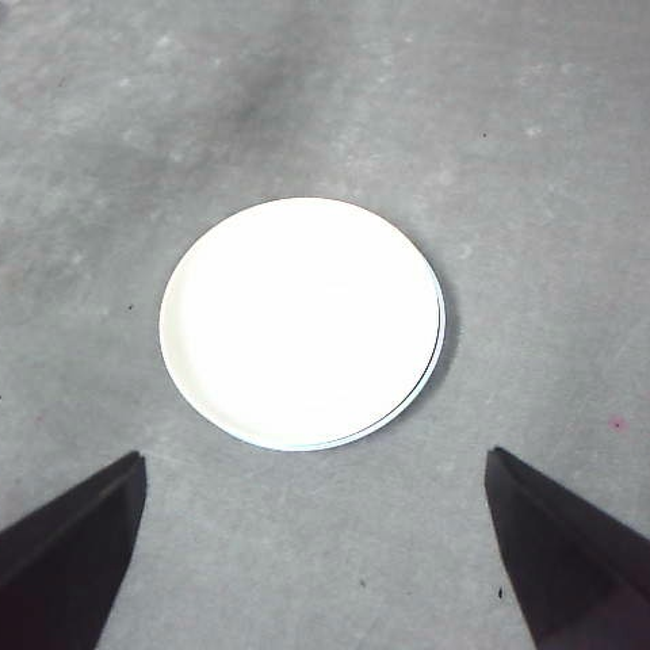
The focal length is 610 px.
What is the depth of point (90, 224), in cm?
55.7
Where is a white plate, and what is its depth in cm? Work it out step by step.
Location: (297, 321)
Edge pixels: (207, 419), (396, 229)
Apparent size = sqrt((396 - 207)^2 + (419 - 229)^2) = 268 px
Physical size: about 20.3 cm
Depth = focal length * physical size / apparent size = 610 * 20.3 / 268 = 46.2 cm
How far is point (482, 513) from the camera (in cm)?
38.5
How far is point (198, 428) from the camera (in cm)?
44.5
